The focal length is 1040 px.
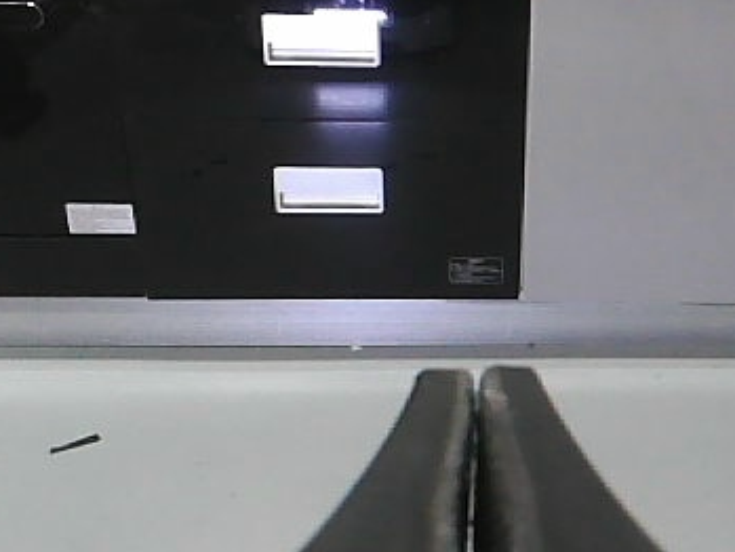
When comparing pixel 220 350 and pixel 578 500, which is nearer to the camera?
pixel 578 500

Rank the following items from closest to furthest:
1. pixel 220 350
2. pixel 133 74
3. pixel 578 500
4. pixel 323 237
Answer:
pixel 578 500 < pixel 133 74 < pixel 323 237 < pixel 220 350

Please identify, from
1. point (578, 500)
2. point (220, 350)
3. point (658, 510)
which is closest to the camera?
point (578, 500)

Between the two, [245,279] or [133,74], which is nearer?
[133,74]

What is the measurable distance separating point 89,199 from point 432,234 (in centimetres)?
51.6

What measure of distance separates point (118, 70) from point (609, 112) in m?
0.701

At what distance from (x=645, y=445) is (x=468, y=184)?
45.9cm

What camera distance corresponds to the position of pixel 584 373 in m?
1.661

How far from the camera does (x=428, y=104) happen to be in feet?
4.913

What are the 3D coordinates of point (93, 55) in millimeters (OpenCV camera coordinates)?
(-381, -310, 1498)

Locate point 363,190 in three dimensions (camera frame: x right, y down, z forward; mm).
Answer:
(-6, -129, 1583)

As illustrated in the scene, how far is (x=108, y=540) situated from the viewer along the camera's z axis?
4.631 feet

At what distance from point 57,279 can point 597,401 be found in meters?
0.857

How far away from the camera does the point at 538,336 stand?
1700mm

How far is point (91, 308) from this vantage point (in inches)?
68.32

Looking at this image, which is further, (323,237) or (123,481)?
(323,237)

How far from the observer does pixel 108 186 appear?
1.609 metres

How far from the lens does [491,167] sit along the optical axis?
1.542m

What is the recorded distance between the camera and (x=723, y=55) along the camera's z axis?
4.638 ft

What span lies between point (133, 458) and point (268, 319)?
30.4cm

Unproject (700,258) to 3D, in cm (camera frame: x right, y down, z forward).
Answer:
(51.9, -2.6, 159.6)

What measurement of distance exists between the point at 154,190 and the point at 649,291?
78.0 centimetres

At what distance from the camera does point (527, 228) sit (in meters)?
1.593
